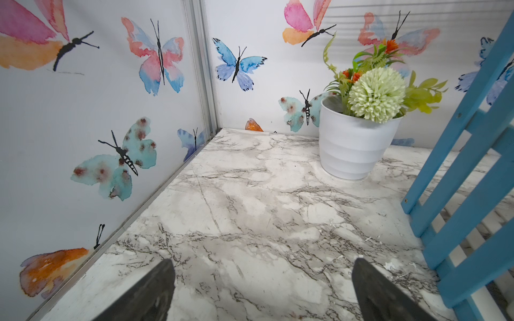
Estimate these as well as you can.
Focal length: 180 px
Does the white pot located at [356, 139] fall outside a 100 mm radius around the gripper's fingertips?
yes
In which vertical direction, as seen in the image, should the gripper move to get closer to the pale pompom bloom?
up
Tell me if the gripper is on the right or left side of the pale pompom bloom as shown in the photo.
left
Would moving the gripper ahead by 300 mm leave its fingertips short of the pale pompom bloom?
no
